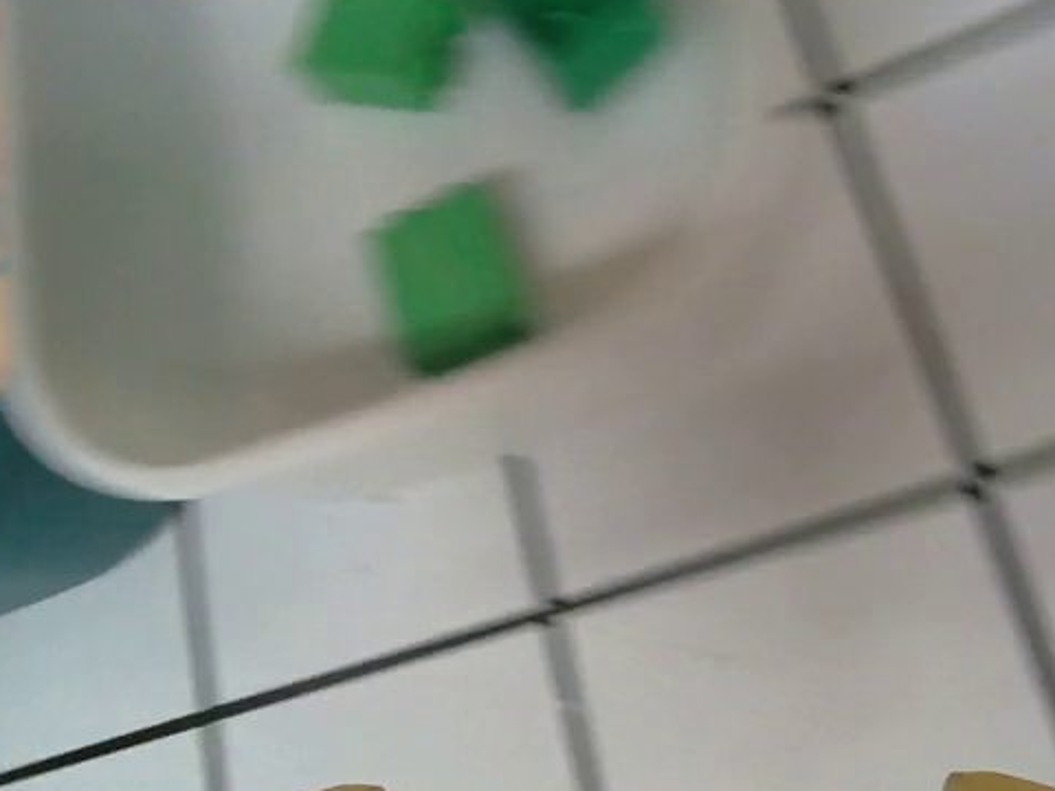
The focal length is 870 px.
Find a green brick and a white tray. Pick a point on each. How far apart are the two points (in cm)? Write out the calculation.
Green brick: pixel (383, 36), depth ≈ 22.6 cm
White tray: pixel (196, 335), depth ≈ 21.7 cm
Offset in the image plane ≈ 9.2 cm
Depth offset = 22.6 - 21.7 = 0.9 cm
Distance = sqrt(offset in the image plane^2 + depth offset^2) = sqrt(9.2^2 + 0.9^2) = 9.2 cm
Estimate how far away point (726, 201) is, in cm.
13.9
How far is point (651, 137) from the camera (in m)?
0.22
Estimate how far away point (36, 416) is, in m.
0.17
